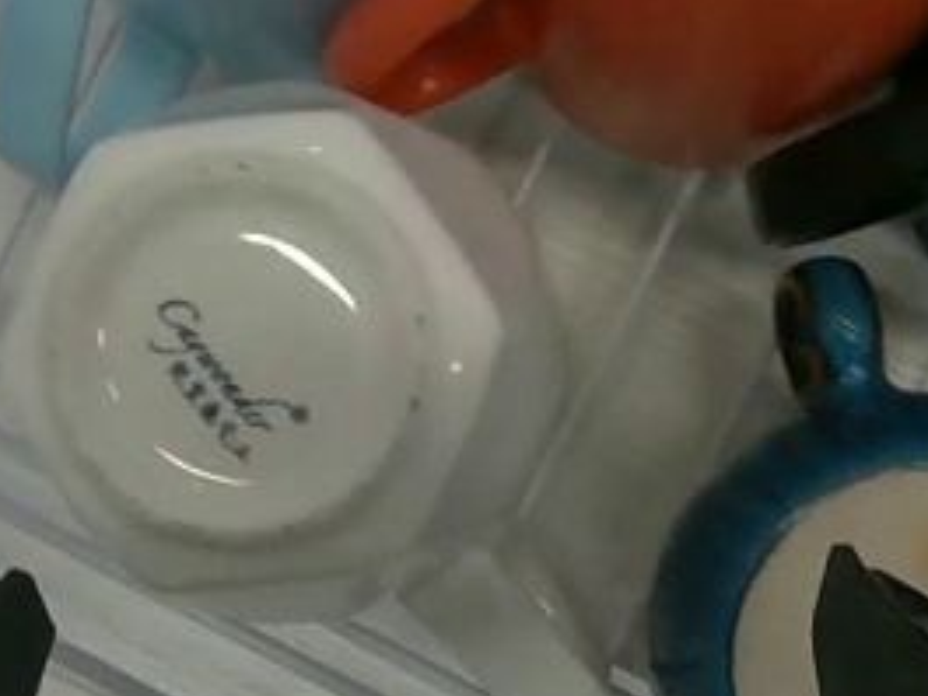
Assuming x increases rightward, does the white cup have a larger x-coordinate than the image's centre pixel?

no

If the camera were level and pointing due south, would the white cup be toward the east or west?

east

